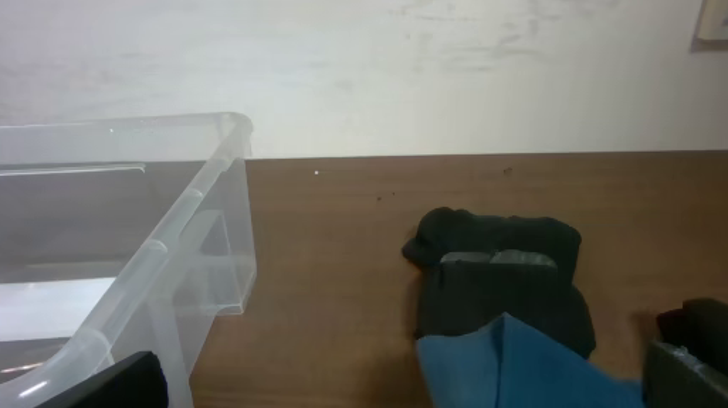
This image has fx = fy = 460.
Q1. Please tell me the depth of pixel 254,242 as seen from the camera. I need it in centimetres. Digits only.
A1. 46.0

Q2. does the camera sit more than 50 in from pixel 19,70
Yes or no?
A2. No.

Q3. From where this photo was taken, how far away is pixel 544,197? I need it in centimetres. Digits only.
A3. 50.5

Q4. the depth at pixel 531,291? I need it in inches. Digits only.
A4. 12.3

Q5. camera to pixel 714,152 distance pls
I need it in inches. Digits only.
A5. 22.9

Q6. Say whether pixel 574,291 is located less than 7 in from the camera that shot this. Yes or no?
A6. No.

